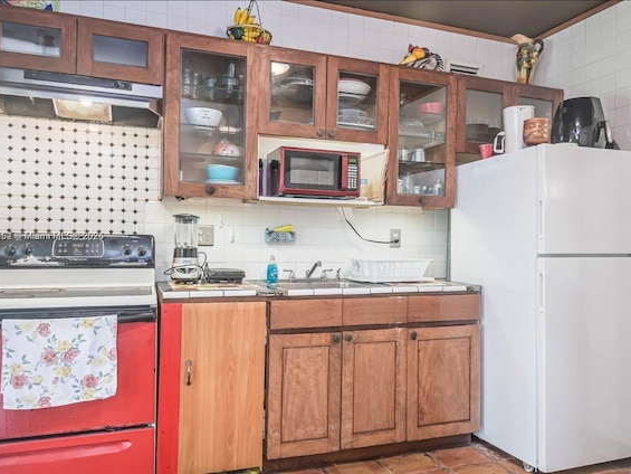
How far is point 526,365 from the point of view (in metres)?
2.41

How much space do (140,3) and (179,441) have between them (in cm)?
225

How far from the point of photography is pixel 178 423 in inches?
84.5

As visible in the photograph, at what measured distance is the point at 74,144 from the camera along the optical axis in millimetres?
2560

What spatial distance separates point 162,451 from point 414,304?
4.54 feet

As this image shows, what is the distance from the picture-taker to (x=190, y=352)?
2167mm

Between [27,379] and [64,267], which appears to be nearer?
[27,379]

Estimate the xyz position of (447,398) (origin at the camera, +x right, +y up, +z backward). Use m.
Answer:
(0.70, -0.86, -2.63)

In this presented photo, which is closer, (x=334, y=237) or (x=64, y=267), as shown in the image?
(x=64, y=267)

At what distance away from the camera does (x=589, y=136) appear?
2.60 m

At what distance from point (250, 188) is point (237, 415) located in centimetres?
109

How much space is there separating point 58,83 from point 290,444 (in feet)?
6.39

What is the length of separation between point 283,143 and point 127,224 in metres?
0.94

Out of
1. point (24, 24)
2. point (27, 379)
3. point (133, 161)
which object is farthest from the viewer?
point (133, 161)

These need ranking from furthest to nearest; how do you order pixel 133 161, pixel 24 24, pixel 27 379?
pixel 133 161, pixel 24 24, pixel 27 379

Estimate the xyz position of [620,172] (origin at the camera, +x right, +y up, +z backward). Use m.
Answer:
(1.53, 0.32, -2.47)

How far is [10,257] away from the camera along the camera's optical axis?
2.28 meters

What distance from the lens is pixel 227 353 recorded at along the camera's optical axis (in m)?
2.23

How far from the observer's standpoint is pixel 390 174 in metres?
2.78

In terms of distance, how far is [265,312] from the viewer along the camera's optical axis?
230 centimetres

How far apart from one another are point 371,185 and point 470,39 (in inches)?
55.1

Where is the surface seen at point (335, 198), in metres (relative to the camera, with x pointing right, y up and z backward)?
(0.11, 0.21, -2.65)
